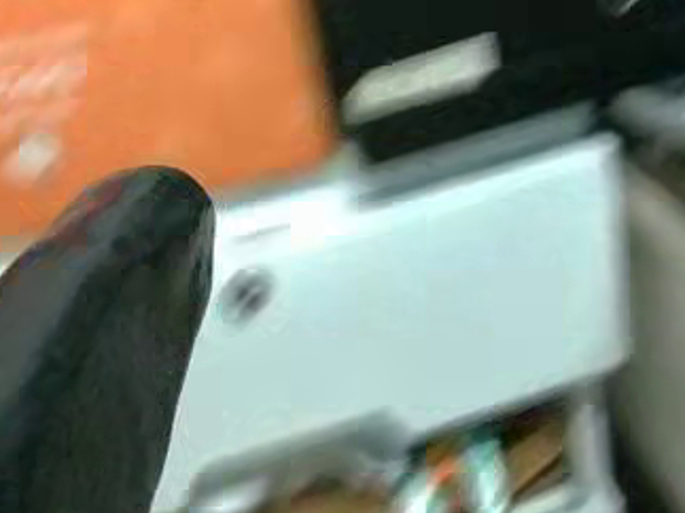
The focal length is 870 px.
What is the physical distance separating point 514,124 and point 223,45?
141 mm

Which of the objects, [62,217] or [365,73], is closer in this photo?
[62,217]

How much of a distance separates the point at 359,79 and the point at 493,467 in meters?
0.27

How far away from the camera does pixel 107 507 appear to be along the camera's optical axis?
7.7 cm

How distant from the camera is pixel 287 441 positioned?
0.47m

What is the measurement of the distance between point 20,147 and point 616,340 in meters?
0.32

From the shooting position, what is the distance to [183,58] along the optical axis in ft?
1.26

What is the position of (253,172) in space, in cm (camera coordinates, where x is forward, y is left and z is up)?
(41.3, 4.2, 4.0)

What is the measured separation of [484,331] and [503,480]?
0.429 ft

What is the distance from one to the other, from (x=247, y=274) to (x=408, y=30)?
0.14 meters

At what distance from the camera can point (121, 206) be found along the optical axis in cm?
8.6

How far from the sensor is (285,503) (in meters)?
0.53

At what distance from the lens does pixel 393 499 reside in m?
0.53

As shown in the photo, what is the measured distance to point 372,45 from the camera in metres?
0.38

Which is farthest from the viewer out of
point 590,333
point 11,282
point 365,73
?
point 590,333

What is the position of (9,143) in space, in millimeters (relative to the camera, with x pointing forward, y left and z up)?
(389, 145, 51)

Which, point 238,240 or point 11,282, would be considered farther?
point 238,240

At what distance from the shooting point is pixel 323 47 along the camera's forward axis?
15.43 inches

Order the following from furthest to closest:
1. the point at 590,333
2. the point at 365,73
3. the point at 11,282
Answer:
the point at 590,333 > the point at 365,73 > the point at 11,282

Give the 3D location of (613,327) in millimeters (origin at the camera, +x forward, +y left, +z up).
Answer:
(478, -152, -40)

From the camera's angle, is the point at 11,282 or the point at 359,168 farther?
the point at 359,168

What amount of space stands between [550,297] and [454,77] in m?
0.14

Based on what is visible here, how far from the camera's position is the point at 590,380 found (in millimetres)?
492
